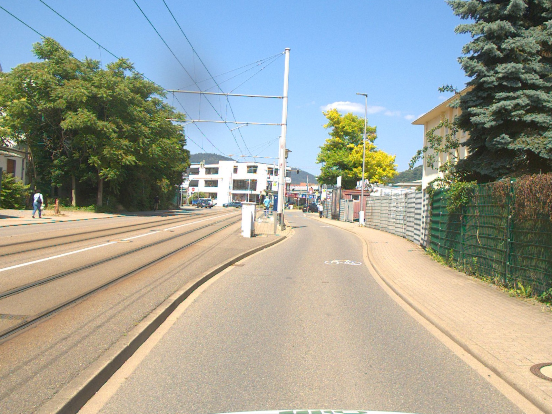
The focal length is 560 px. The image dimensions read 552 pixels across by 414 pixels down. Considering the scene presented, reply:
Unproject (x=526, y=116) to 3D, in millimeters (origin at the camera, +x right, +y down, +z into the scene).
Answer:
(6577, -2257, 14431)

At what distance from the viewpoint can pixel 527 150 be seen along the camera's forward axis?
1548cm

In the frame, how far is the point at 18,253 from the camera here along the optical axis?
12747 millimetres

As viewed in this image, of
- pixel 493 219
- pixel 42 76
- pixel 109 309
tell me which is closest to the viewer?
pixel 109 309

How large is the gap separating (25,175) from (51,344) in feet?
141

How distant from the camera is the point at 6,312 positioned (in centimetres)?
663

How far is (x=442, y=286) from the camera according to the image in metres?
10.1

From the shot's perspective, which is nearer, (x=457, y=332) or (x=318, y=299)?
(x=457, y=332)

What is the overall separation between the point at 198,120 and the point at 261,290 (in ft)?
80.9

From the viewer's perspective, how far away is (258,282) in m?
10.7

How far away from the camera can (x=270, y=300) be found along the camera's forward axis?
8744 mm

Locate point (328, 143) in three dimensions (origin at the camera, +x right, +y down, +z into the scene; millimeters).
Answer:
(7197, -8180, 75426)

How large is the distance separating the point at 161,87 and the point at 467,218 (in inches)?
1505

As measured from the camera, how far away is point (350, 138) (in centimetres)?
7392

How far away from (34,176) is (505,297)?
46583 millimetres

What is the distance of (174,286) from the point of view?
9.14 meters

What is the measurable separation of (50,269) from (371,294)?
5.79 metres

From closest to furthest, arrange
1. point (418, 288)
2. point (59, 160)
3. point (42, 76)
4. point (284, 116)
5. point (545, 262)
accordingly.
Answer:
point (545, 262) → point (418, 288) → point (284, 116) → point (42, 76) → point (59, 160)

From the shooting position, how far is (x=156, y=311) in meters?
7.10

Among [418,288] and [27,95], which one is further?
[27,95]

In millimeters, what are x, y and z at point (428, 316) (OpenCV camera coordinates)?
(2112, 1441, 7660)

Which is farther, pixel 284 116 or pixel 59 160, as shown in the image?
pixel 59 160

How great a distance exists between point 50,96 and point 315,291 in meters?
37.5
